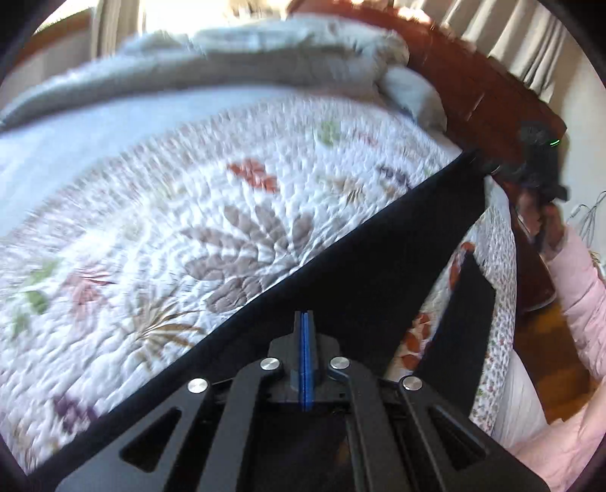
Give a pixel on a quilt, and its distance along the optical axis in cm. 212,212, 28.1 cm
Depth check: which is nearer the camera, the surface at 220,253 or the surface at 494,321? the surface at 220,253
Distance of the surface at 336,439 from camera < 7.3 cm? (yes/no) no
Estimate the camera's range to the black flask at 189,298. There isn't a black flask in this view.
